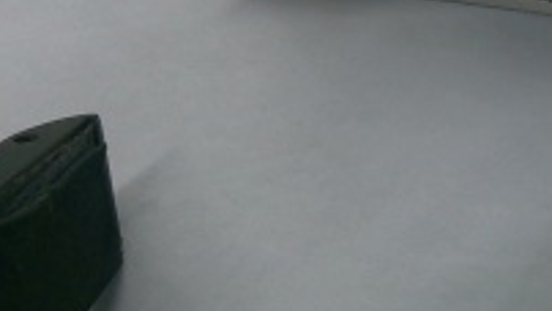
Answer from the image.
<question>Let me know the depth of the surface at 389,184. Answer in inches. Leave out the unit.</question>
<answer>3.7</answer>
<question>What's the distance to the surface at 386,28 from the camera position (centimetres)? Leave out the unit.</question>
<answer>10.7</answer>
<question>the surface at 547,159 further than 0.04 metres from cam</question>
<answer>Yes.</answer>
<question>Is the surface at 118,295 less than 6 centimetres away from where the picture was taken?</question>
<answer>No.</answer>
